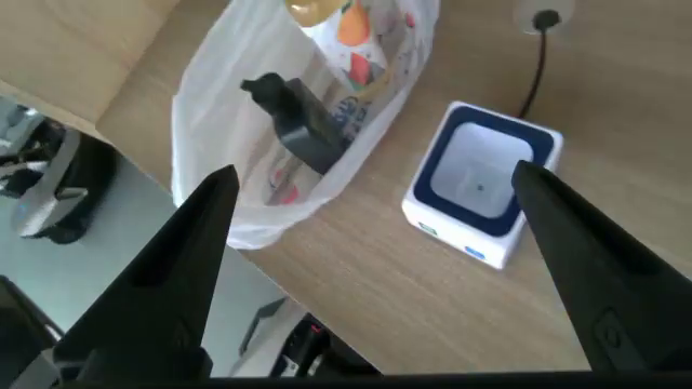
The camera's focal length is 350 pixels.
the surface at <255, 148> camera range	43cm.
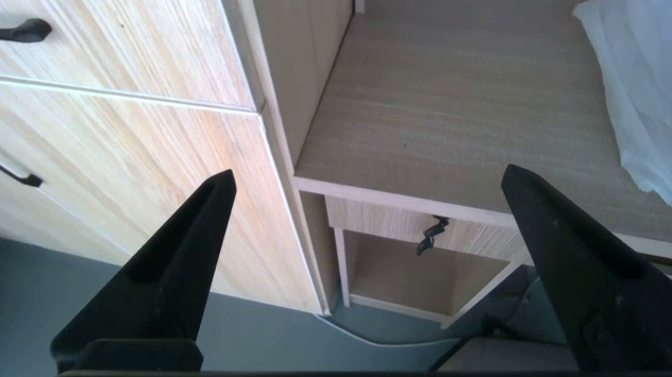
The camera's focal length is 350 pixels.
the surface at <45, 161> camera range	46cm.
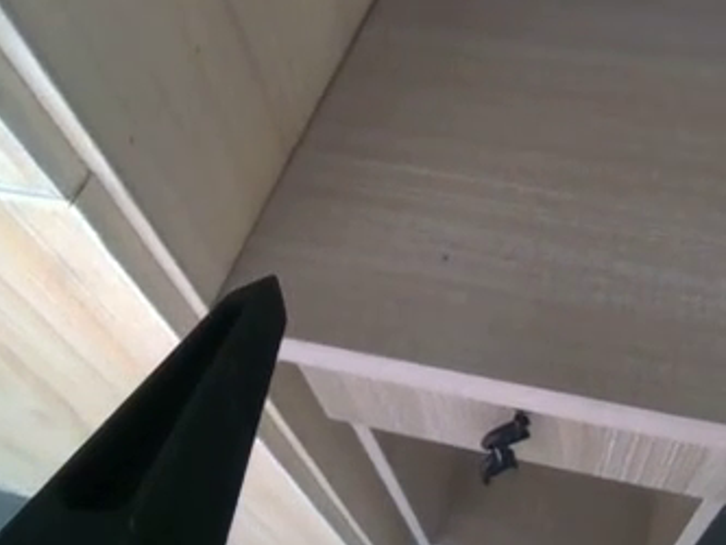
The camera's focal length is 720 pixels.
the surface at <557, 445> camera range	44cm.
